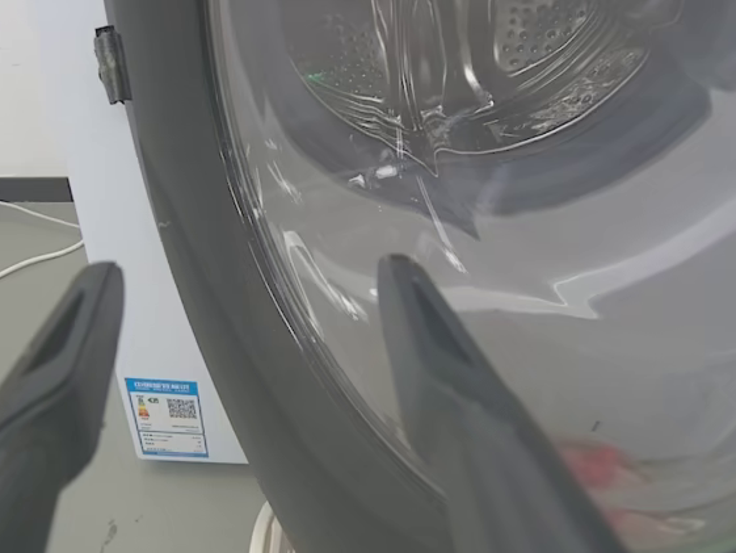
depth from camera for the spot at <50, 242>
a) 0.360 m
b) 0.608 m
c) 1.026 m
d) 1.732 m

c)

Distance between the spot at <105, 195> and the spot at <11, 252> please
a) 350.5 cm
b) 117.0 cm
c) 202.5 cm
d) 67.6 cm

d)

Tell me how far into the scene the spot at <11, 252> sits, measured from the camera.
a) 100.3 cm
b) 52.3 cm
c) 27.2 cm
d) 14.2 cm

a)

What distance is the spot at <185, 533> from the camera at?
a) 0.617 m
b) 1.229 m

a)

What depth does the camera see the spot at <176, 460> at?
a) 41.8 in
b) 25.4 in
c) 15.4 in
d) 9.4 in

b)

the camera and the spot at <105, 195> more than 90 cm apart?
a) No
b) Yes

a)

